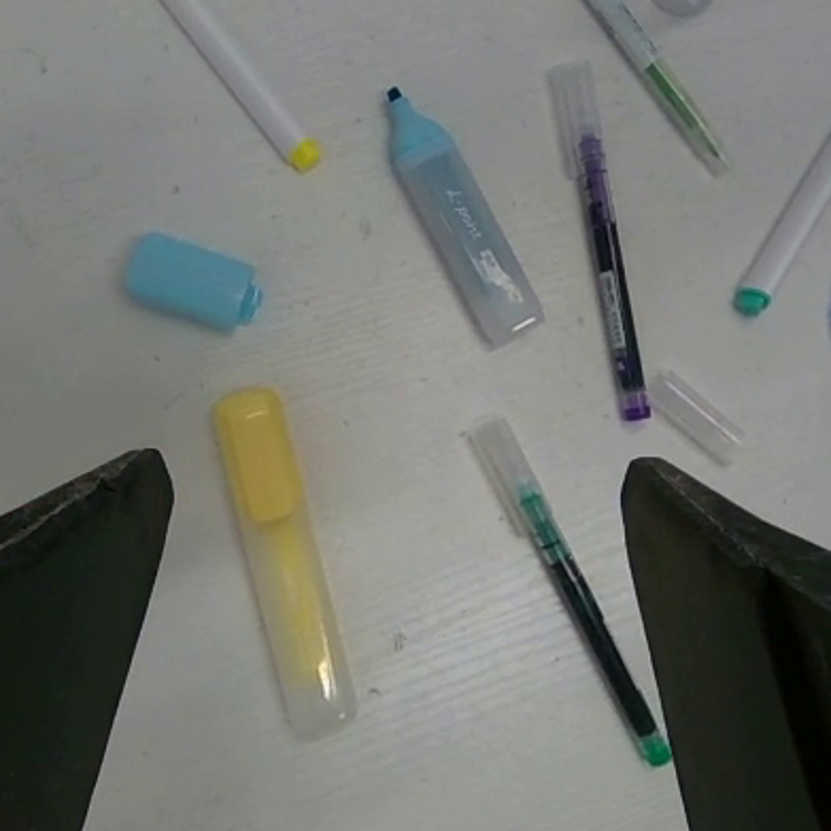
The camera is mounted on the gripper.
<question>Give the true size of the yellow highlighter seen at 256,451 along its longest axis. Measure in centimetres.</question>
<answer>12.2 cm</answer>
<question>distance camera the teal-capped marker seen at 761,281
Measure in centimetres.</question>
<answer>33.3 cm</answer>
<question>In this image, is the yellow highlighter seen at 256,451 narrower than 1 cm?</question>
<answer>no</answer>
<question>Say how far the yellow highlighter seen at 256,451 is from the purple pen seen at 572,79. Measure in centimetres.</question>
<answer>18.8 cm</answer>
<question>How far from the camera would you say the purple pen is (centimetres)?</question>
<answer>32.6 cm</answer>
